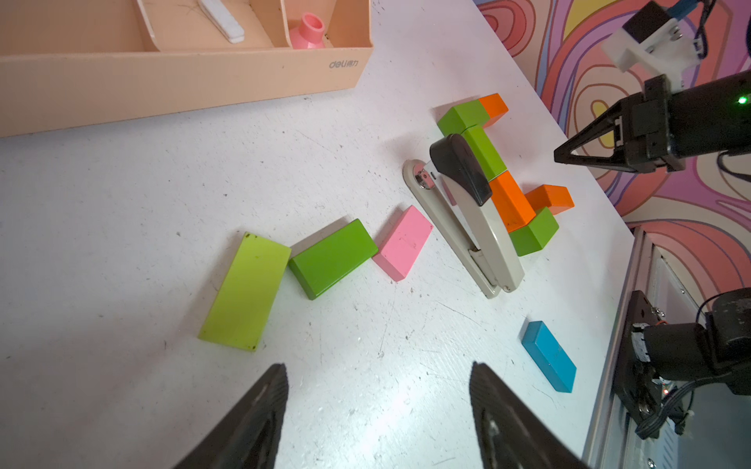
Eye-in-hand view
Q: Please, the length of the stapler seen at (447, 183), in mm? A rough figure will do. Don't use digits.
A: One hundred thirty-seven millimetres.
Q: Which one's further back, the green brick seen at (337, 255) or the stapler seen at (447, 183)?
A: The stapler.
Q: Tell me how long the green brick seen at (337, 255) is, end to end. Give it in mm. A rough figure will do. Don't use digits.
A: Fifty-nine millimetres.
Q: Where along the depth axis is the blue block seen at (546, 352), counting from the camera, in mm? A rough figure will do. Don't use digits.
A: Two hundred forty-eight millimetres.
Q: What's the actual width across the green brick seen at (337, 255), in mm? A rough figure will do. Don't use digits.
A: Twenty-eight millimetres.
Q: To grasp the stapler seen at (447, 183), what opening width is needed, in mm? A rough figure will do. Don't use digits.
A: Fifty-two millimetres.
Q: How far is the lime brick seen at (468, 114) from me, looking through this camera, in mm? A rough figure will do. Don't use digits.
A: Three hundred six millimetres.
